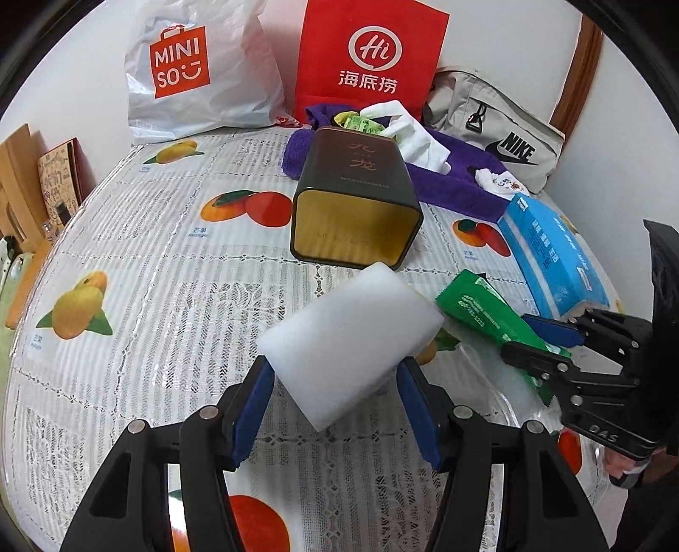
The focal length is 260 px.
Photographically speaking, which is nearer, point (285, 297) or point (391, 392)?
point (391, 392)

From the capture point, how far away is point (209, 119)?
0.887 ft

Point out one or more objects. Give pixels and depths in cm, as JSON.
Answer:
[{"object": "white sponge", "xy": [350, 340], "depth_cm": 11.3}]

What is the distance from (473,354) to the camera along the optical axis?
16.3 cm

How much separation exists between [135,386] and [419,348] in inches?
6.20

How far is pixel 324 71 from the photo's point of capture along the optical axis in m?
0.297

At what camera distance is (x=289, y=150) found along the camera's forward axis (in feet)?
0.765

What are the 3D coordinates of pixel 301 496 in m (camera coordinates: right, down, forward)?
(-0.017, 0.098, 0.099)

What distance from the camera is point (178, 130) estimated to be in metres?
0.276

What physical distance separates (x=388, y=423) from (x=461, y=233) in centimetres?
20.7

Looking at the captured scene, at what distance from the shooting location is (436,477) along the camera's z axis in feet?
0.366

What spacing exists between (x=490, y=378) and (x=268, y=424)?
5.78 inches

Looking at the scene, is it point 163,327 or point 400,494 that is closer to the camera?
point 400,494

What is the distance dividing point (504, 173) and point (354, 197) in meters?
0.358

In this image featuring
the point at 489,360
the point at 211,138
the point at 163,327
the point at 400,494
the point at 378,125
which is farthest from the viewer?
the point at 211,138

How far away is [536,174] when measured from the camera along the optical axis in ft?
1.284

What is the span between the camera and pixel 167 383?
0.118 m

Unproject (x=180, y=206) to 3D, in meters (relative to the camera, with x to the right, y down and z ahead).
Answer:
(-0.145, -0.083, 0.203)
